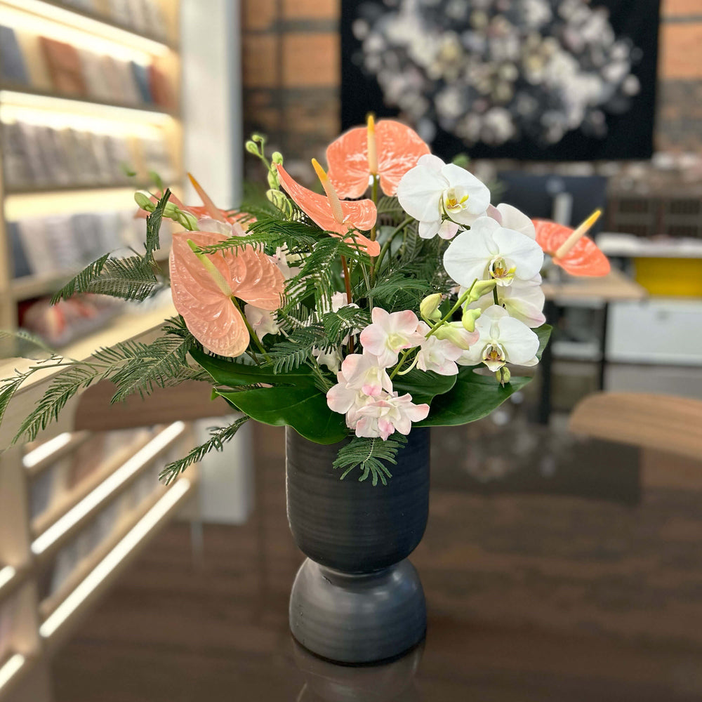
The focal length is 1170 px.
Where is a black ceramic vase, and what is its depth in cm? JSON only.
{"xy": [357, 552], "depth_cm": 127.6}
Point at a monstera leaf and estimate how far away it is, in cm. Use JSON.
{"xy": [277, 398], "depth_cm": 123.0}
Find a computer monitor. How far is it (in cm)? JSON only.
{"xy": [554, 196], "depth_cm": 459.8}
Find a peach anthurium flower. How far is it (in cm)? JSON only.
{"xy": [221, 289], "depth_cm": 117.5}
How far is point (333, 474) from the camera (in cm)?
127.0
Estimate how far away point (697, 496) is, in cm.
182.3
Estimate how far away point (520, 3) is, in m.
6.679
